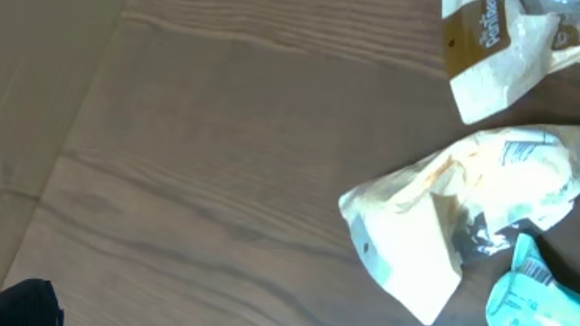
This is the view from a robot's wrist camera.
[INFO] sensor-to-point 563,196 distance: 0.375 m
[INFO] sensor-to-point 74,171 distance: 0.634 m
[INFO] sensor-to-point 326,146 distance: 0.497 m
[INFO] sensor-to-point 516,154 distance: 0.382 m
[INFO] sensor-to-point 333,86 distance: 0.510 m
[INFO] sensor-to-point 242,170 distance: 0.531 m
